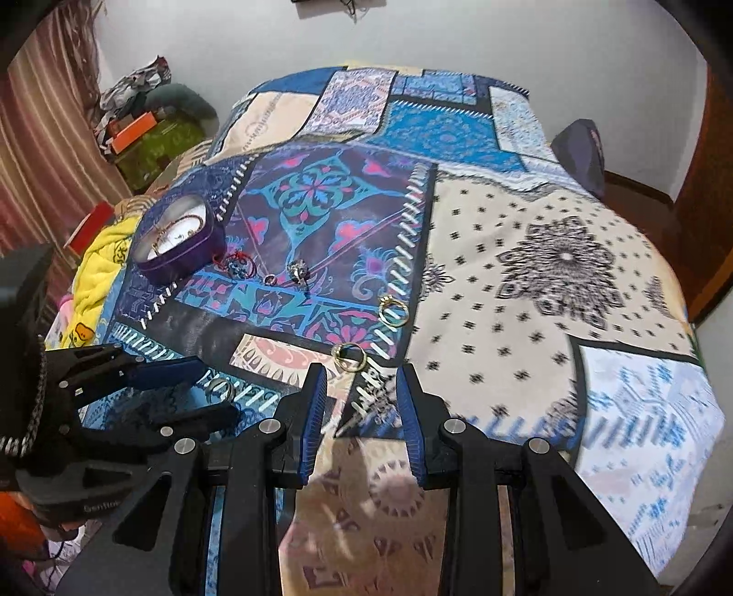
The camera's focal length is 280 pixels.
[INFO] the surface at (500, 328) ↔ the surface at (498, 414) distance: 5.5 cm.
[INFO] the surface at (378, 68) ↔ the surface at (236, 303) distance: 72.7 cm.
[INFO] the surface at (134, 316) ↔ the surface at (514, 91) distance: 82.9 cm.
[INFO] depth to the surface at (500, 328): 14.3 cm.
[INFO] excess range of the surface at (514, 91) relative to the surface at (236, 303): 25.2 cm.
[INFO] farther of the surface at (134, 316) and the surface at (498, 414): The surface at (134, 316).
